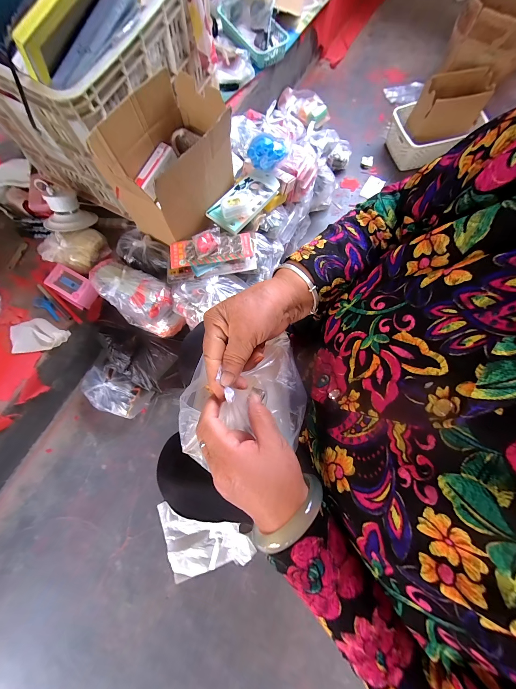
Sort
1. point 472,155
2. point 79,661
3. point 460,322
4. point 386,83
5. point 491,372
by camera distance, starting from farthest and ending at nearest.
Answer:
1. point 386,83
2. point 79,661
3. point 472,155
4. point 460,322
5. point 491,372

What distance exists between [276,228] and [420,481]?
0.655m

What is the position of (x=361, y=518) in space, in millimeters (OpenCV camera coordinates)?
(78, 131, 193)

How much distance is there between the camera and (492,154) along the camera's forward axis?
0.161m

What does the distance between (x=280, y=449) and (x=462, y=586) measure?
5.06 inches

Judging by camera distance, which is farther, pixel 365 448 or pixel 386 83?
pixel 386 83

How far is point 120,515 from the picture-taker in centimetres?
70.9

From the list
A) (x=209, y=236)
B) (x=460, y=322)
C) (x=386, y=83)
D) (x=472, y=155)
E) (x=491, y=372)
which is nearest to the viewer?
(x=491, y=372)

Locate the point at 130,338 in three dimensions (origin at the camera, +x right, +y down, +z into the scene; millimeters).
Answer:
(-339, -16, 679)

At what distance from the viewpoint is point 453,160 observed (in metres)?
0.217

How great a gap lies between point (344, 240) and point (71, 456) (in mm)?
921

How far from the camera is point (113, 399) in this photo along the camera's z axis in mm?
693

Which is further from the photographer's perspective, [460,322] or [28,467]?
[28,467]

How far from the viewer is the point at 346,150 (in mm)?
968

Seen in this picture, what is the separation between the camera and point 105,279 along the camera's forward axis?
1.912 ft

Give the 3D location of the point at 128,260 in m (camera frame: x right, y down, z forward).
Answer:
(-0.312, -0.203, 0.615)

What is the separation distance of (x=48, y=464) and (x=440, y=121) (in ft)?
5.562

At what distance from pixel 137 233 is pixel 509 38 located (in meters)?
1.319

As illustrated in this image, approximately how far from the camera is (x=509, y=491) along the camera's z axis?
0.125m

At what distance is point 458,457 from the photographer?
0.143 metres

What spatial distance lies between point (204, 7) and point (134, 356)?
0.799 meters

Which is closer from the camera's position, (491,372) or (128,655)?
(491,372)

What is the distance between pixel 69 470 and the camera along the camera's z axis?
745mm
